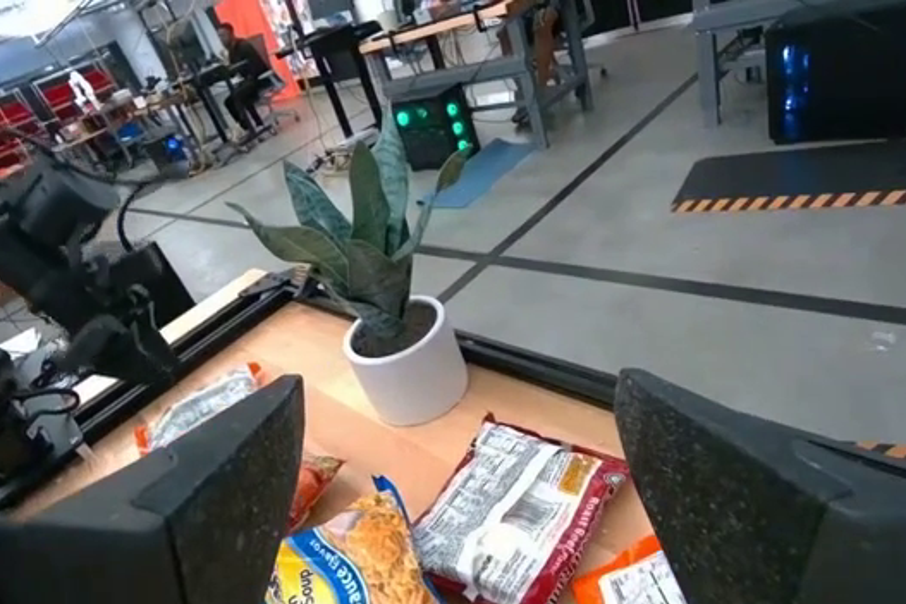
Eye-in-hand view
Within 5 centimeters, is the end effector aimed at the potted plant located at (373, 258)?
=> No.
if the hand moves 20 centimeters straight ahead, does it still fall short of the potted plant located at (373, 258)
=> Yes.
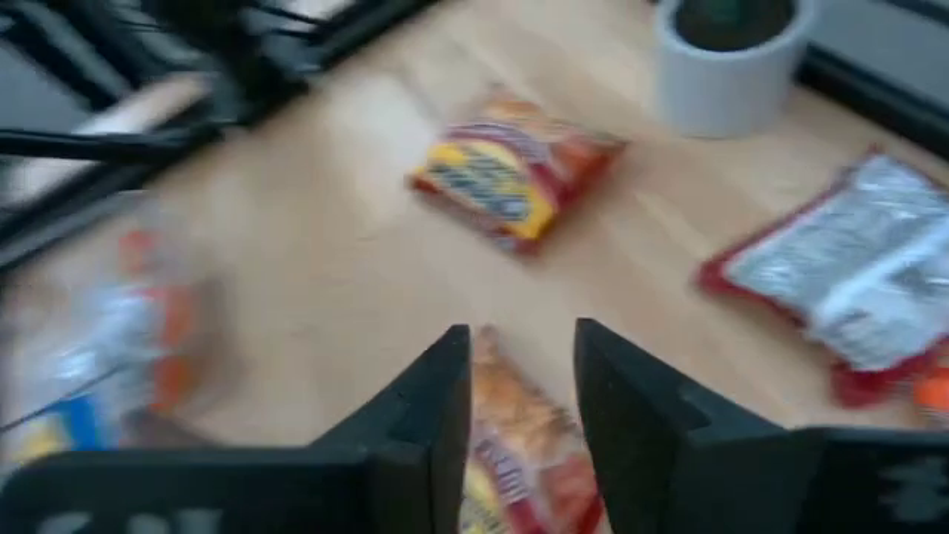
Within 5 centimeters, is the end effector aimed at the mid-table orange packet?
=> No.
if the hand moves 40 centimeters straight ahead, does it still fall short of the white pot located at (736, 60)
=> No.
